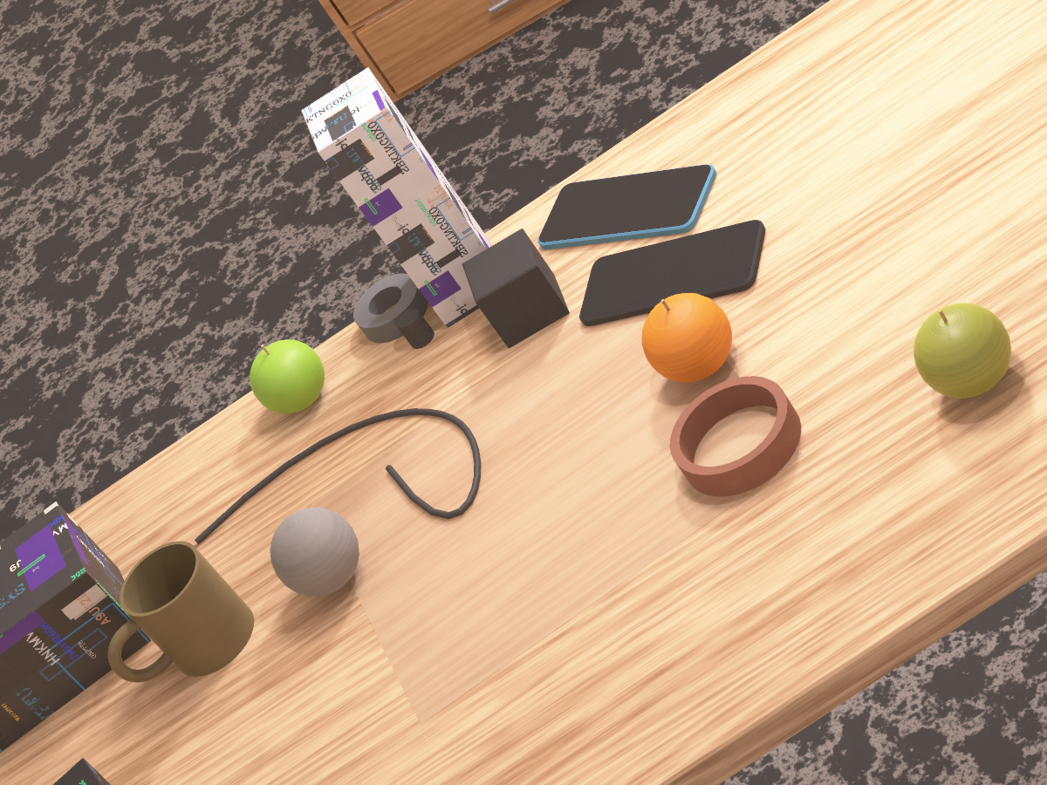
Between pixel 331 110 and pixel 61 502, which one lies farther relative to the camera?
pixel 61 502

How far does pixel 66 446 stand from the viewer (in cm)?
378.9

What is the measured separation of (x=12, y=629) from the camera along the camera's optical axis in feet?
6.28

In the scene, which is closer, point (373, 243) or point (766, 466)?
point (766, 466)

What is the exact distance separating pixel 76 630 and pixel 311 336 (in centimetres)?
175.0

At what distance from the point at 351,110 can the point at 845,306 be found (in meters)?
0.42

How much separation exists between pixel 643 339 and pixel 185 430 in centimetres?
191.5

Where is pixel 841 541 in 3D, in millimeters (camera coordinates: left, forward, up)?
(-212, 1673, -99)

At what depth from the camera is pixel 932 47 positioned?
1992 mm

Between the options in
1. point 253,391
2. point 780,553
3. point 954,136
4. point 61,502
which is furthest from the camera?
point 61,502

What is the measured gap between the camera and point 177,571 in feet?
6.32

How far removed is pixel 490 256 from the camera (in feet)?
6.54

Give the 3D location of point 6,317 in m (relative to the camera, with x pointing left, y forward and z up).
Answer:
(0.853, 4.145, 0.125)

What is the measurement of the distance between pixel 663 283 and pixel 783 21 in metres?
1.76

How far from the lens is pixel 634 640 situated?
1705mm

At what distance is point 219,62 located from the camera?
4384 mm

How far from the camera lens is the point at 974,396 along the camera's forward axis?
169.1 centimetres
